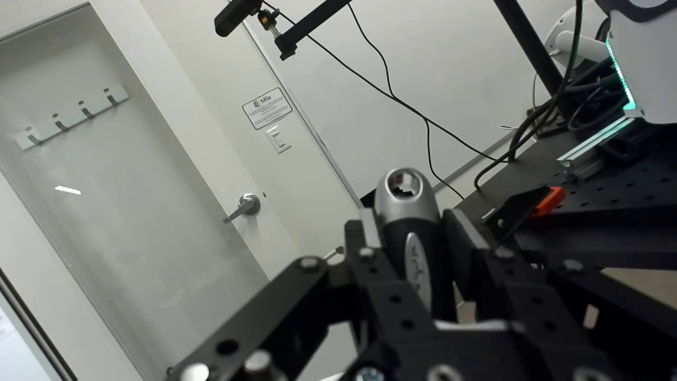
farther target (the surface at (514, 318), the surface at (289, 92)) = The surface at (289, 92).
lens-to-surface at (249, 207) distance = 1.46 meters.
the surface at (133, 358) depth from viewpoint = 1.46 meters.
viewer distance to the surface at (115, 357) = 1.41 meters.
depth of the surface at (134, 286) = 1.55 meters.
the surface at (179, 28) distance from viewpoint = 1.60 meters.
